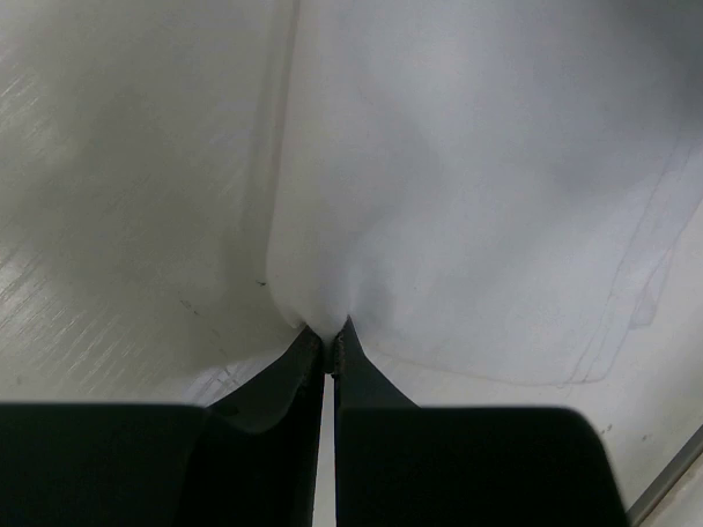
For point column 556, row 346 versus point column 35, row 106, closer to the camera is point column 35, row 106.
For point column 622, row 277 versus point column 220, row 43, closer to the camera is point column 220, row 43.
For point column 360, row 164 versus point column 279, row 371, closer to the camera is point column 279, row 371.
